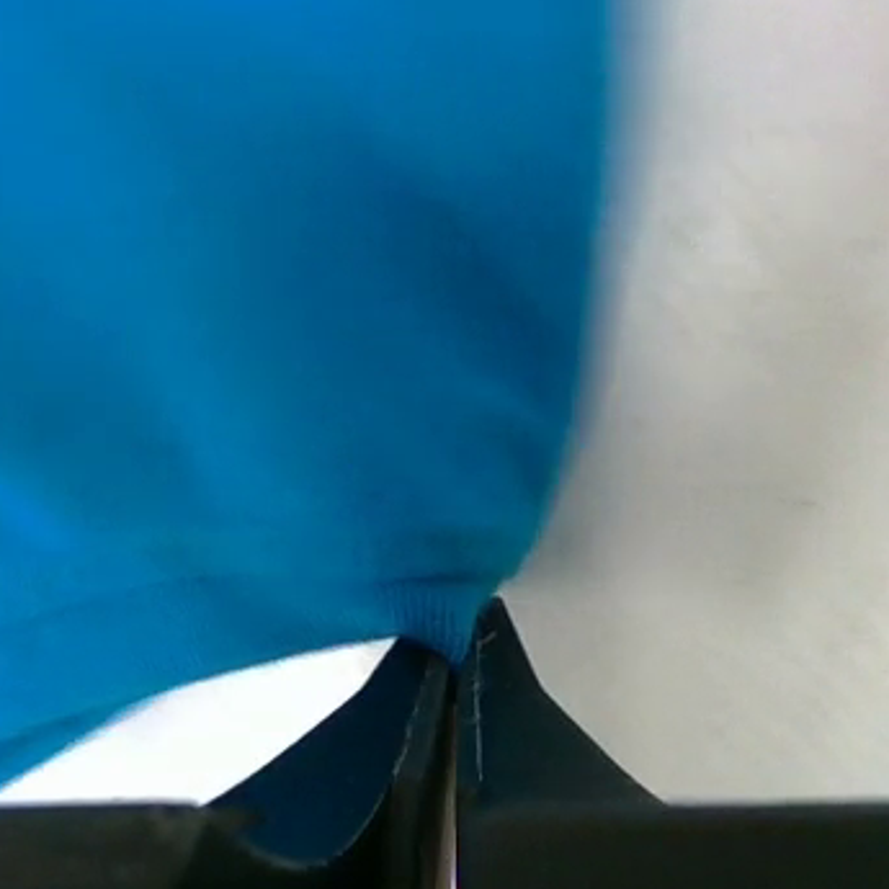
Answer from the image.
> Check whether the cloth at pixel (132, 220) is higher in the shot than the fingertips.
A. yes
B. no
A.
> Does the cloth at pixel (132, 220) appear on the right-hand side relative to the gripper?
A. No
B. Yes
A.
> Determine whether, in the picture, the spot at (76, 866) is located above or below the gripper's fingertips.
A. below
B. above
A.
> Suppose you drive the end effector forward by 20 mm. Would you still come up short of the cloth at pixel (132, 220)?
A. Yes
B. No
A.
